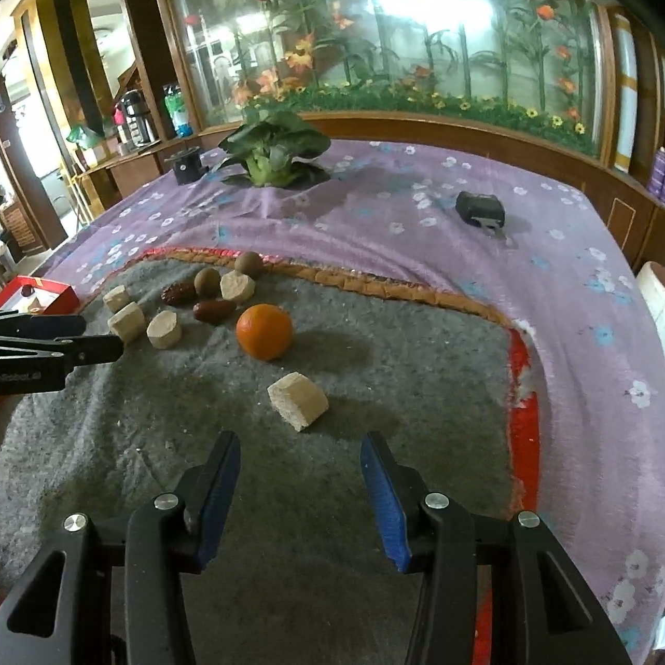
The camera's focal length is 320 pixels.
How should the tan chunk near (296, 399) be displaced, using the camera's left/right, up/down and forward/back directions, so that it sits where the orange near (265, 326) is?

left 18 mm; up 38 mm; forward 28 mm

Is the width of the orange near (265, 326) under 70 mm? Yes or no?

yes

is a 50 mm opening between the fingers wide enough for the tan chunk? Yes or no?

yes

